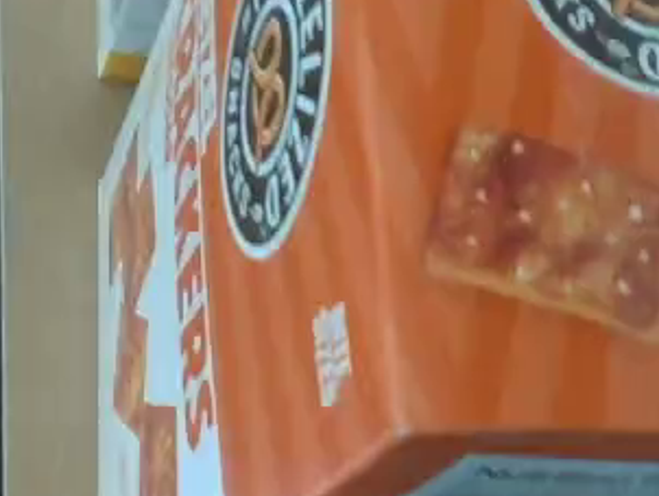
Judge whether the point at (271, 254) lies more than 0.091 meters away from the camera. yes
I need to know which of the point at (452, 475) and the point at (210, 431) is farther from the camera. the point at (210, 431)
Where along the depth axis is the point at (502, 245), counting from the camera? 0.168 meters
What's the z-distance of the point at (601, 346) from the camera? 0.165 meters
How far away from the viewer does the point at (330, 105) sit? 0.187 meters
